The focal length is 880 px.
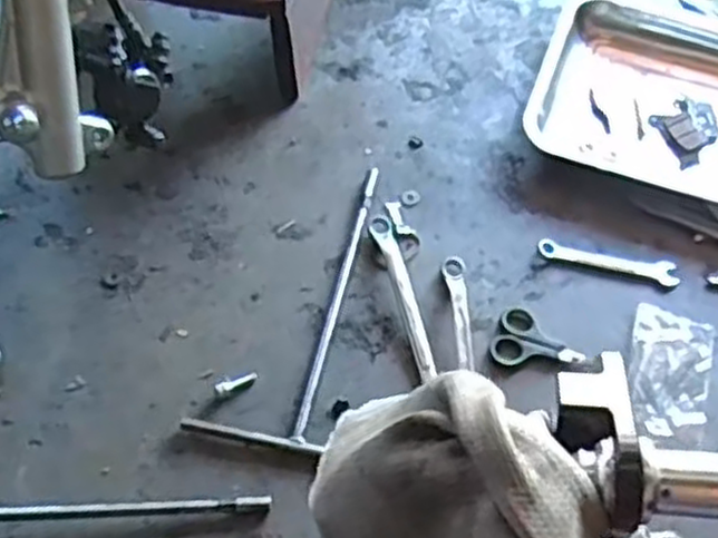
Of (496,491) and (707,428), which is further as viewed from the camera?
(707,428)

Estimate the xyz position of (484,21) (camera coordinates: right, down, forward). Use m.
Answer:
(0.150, -0.296, 1.034)

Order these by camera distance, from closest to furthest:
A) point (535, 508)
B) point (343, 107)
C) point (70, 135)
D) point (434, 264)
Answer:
point (535, 508) → point (70, 135) → point (434, 264) → point (343, 107)

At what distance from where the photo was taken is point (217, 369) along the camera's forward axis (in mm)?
782

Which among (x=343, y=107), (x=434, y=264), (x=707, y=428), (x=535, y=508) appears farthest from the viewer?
(x=343, y=107)

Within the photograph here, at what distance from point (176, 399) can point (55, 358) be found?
0.387 feet

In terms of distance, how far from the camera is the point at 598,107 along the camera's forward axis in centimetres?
94.9

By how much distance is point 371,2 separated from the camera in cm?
104.8

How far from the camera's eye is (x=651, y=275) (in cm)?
83.2

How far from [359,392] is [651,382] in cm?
26.2

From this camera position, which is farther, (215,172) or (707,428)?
(215,172)

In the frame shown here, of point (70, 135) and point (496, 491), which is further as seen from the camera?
point (70, 135)

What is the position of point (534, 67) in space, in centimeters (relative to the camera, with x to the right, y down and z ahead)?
(20.1, -23.1, 98.8)

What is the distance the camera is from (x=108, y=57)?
62.0 centimetres

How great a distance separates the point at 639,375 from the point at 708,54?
444 millimetres

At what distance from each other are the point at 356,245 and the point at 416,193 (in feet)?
0.295

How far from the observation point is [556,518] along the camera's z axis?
0.159 meters

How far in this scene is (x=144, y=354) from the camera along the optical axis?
2.585 feet

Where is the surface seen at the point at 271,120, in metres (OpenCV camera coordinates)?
(-0.093, -0.159, 0.943)

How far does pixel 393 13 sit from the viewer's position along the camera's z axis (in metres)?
1.041

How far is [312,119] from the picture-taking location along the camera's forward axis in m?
0.943

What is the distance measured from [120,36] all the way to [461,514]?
1.855 feet

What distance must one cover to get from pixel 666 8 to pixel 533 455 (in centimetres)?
101.2
